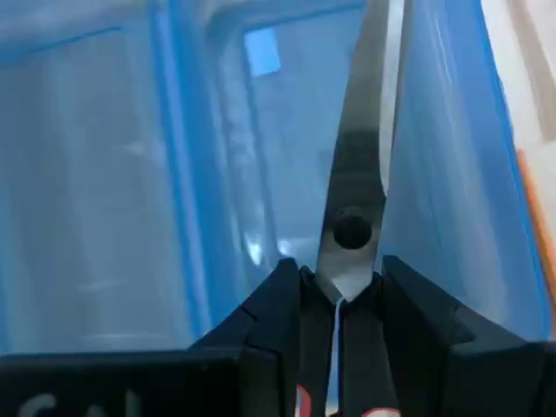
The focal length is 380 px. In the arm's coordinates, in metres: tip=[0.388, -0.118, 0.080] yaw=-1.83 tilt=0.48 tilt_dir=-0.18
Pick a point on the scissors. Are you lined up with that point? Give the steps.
Scissors: at (357, 174)
Spot straight below the gripper: (335, 277)
Gap right in the picture ≈ 0.004 m
Gap up in the picture ≈ 0.025 m
Picture right, in the arm's axes = (cos(yaw), sin(yaw)) = (cos(-1.83), sin(-1.83)) = (-0.256, -0.967)
Picture up, in the arm's axes = (-sin(yaw), cos(yaw)) = (0.967, -0.256)
Move = gap right × picture right + gap up × picture up = 0.004 × (-0.256, -0.967) + 0.025 × (0.967, -0.256) = (0.023, -0.010) m
Target = tip + move = (0.388, -0.118) + (0.023, -0.010) = (0.411, -0.128) m
Length of the move = √(0.023² + (-0.010)²) = 0.025 m
Lined up (within 0.02 m)? 0.025 ≥ 0.02, so no
